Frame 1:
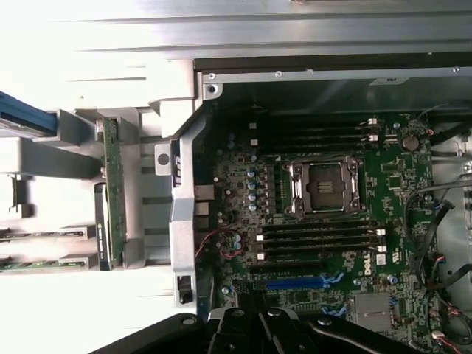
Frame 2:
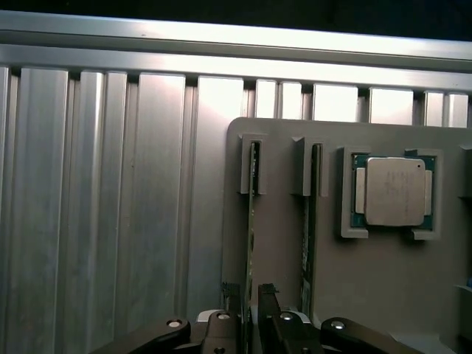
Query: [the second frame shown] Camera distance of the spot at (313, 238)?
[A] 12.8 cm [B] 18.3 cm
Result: B
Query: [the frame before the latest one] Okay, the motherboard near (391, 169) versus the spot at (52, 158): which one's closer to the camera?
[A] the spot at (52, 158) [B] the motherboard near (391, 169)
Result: A
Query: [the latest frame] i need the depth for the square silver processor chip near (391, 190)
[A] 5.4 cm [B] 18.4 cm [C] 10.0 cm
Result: B
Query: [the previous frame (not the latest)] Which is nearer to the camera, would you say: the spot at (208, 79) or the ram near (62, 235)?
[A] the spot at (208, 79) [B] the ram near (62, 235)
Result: A
